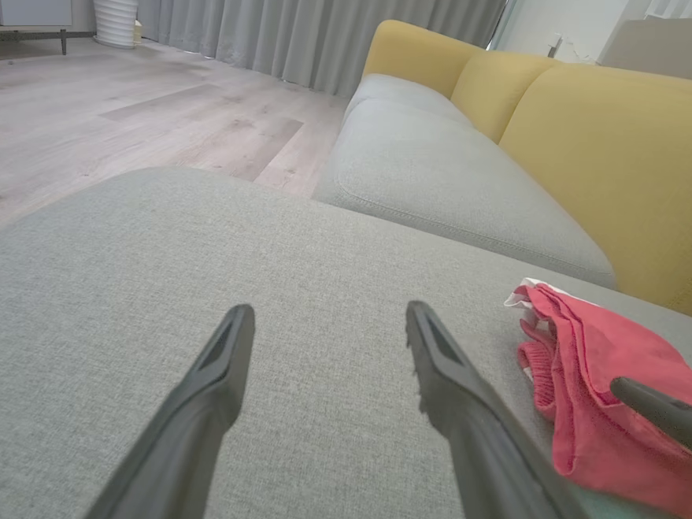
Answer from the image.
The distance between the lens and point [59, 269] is 0.26 meters.
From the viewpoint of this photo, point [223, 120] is 2.00 meters away.
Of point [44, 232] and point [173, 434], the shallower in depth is point [173, 434].
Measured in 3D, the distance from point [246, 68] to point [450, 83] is 1.96 meters.
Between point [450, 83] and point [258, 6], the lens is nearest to point [450, 83].
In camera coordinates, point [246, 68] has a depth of 3.60 meters.
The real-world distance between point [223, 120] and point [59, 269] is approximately 1.93 meters.
